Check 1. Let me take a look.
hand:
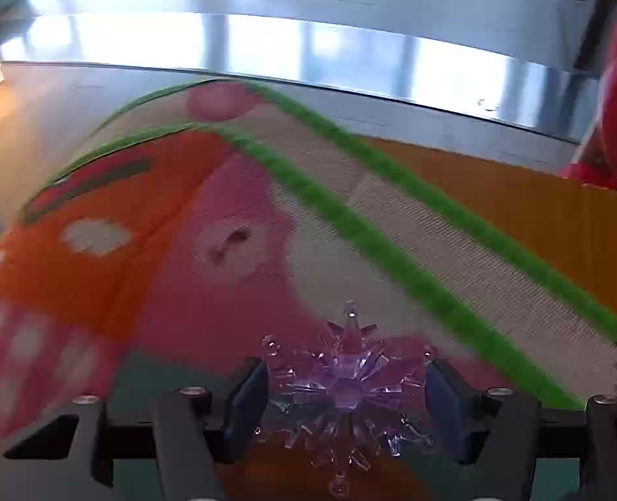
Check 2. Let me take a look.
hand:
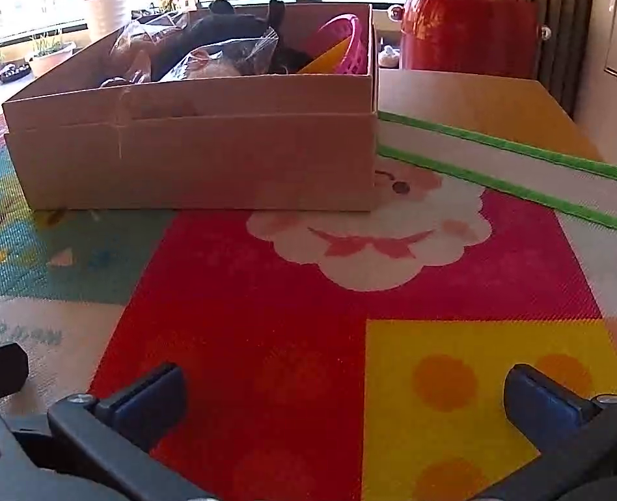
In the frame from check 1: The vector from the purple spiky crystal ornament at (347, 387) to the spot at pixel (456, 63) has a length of 126.7cm.
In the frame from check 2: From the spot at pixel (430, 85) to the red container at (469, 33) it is 50.6cm.
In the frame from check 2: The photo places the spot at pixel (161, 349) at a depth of 17.6cm.
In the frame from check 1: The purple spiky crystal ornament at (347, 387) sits 16.6cm from the camera.
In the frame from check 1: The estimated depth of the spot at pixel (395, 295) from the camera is 18.7cm.
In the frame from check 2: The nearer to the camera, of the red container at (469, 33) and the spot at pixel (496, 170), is the spot at pixel (496, 170).
